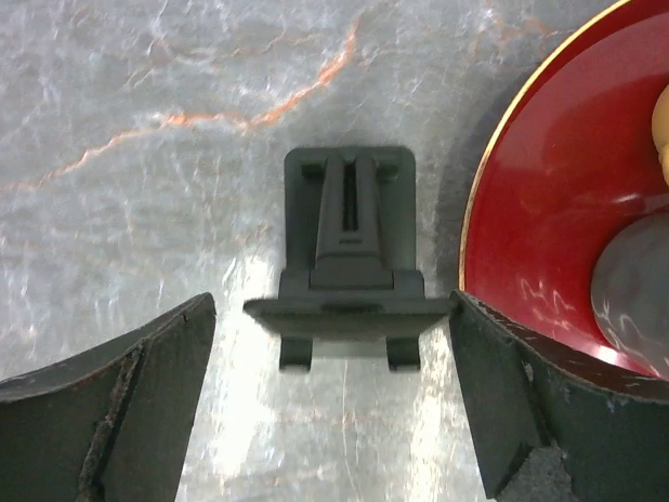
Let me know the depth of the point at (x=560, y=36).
Depth: 9 inches.
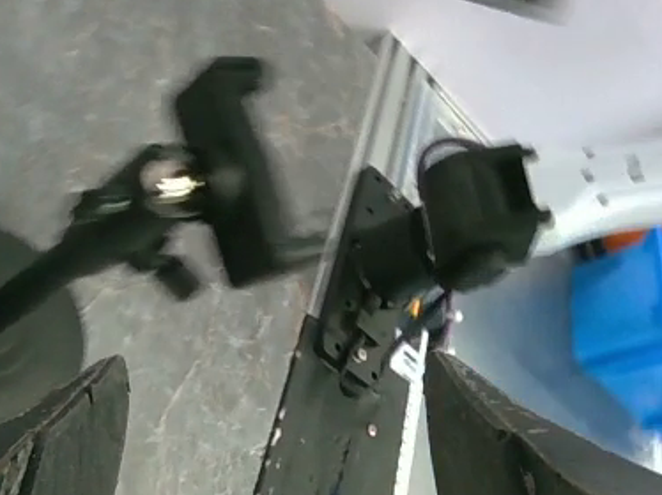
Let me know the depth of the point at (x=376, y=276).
Depth: 21 inches.
